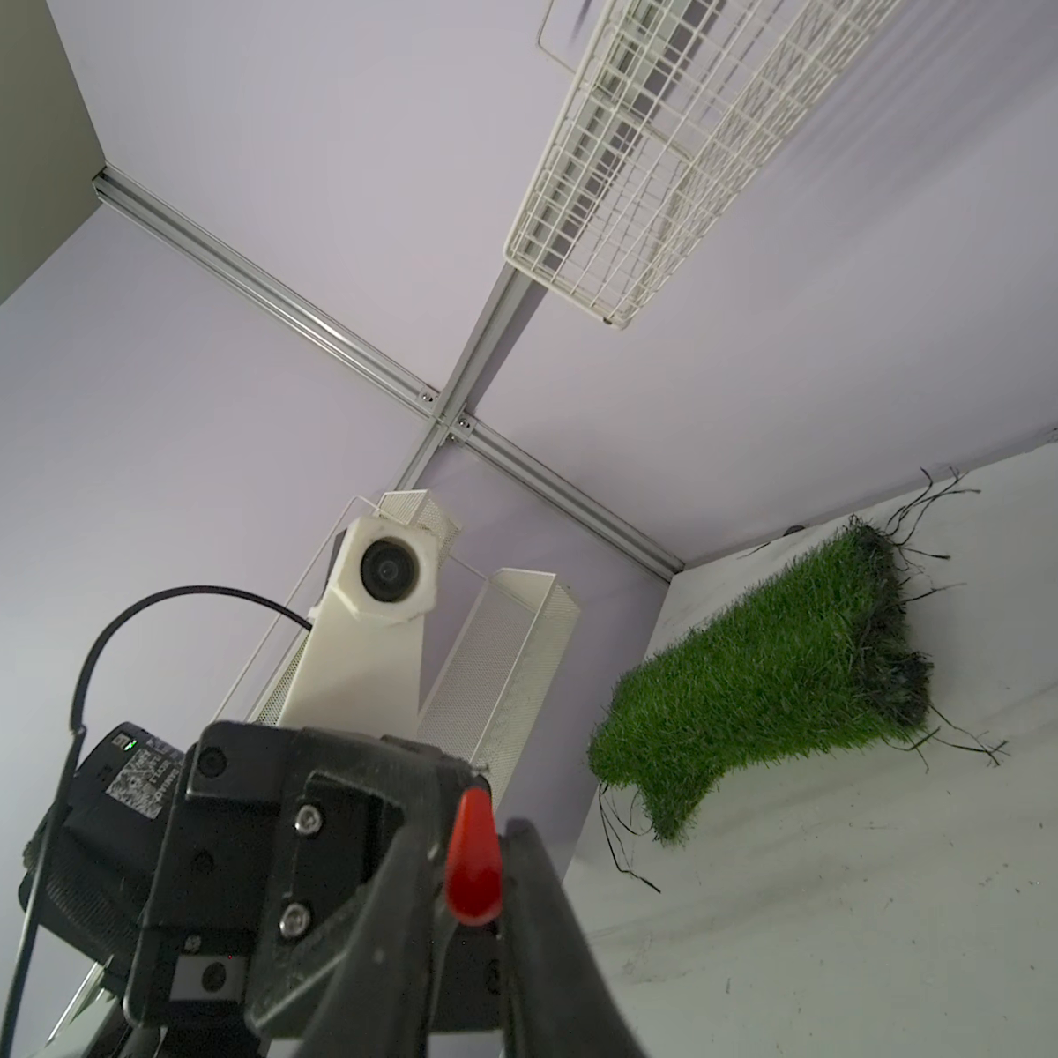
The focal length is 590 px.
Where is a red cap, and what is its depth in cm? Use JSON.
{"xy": [471, 857], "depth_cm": 9.3}
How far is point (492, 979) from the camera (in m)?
0.160
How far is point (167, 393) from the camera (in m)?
0.777
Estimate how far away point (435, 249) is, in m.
0.623
